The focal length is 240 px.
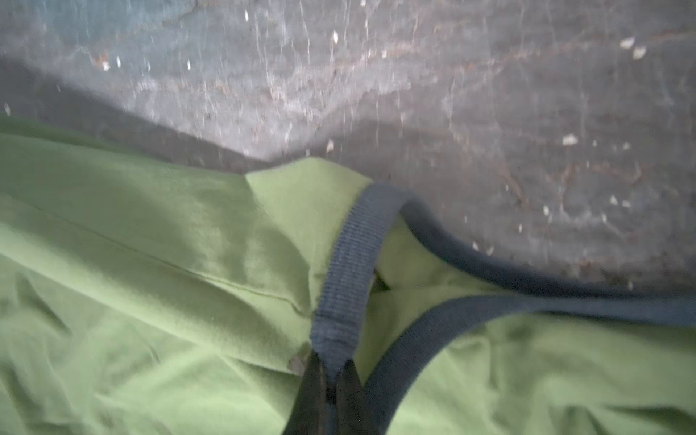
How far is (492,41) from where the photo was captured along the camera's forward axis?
0.463ft

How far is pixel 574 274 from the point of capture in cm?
13.3

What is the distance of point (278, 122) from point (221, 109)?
46 millimetres

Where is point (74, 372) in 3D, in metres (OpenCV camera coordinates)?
(-0.207, 0.116, 0.193)

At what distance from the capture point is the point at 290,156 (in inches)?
6.50

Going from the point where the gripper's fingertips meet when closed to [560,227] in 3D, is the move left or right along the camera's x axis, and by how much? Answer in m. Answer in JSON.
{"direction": "right", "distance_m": 0.126}

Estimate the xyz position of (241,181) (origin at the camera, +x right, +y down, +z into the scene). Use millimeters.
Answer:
(-66, -23, 172)

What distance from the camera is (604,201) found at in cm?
13.1

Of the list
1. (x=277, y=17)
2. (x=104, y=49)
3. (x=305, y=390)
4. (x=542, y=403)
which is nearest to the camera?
(x=305, y=390)

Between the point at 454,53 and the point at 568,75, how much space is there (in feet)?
0.200

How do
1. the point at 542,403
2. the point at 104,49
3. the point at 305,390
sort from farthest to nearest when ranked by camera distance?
1. the point at 104,49
2. the point at 542,403
3. the point at 305,390

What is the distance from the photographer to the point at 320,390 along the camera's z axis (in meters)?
0.069

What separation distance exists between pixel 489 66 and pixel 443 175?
0.209 feet

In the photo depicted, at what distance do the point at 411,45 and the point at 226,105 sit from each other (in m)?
0.130

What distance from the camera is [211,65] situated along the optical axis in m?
0.179

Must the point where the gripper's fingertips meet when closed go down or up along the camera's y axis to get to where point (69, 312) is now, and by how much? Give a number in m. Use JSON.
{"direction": "down", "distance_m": 0.021}

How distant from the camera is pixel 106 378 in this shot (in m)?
0.186

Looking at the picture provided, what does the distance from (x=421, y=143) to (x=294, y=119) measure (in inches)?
3.33

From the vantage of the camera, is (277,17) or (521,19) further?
(277,17)

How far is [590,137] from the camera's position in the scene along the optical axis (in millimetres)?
132

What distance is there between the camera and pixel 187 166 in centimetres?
17.9

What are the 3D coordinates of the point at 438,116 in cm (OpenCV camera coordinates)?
(6.2, -5.7, 14.7)

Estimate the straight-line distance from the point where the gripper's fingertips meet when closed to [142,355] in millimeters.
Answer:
167

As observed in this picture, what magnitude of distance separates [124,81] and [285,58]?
13.5 centimetres

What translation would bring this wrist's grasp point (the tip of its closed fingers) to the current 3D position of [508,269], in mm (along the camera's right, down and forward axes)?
(98, -22, 42)

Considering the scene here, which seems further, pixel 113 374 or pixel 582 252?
pixel 113 374

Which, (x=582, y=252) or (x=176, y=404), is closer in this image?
(x=582, y=252)
